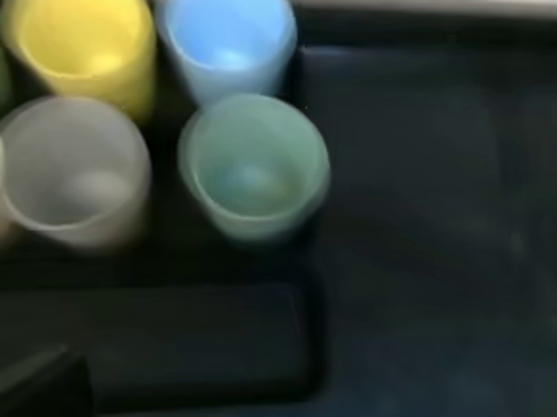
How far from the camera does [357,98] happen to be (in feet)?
1.496

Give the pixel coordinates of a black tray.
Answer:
(82, 349)

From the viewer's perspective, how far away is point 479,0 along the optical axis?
16.55 inches

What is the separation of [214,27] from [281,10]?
41 millimetres

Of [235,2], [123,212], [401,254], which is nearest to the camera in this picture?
[123,212]

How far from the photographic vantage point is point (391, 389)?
1.282ft

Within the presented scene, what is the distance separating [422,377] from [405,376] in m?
0.012

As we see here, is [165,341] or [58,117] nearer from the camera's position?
[58,117]

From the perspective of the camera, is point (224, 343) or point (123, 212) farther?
point (224, 343)

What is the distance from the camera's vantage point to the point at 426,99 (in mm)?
462

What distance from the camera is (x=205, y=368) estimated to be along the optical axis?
387 mm

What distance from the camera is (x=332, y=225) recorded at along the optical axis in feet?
1.385

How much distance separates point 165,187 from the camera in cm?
42.1

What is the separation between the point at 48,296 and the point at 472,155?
0.305 meters

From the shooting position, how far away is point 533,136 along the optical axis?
464 millimetres

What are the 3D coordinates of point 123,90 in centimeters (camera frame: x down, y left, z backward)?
(-6.8, 8.8, -37.1)

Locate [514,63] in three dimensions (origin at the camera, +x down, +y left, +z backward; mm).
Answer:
(-115, -187, -472)

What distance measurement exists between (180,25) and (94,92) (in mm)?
62
